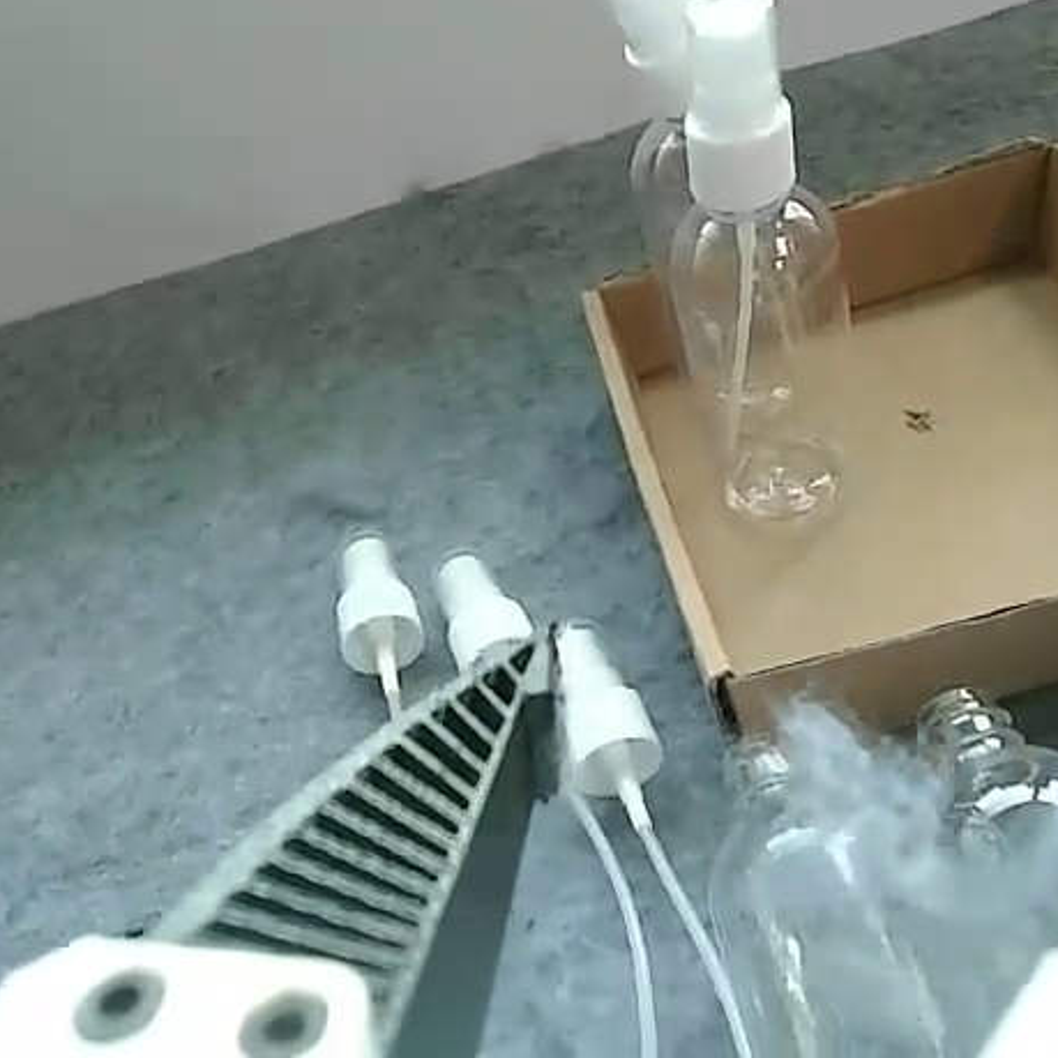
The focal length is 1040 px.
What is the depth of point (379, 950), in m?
0.084
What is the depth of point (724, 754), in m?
0.247
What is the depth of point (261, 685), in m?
0.298
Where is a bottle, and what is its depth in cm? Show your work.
Position in the image: (757, 250)
Endpoints: (671, 262), (837, 237)
Apparent size = √((837 - 671)² + (262 - 237)²) = 168 px
True size ≈ 3.7 cm
Distance = focal length · true size / apparent size = 1040 · 3.7 / 168 = 22.9 cm
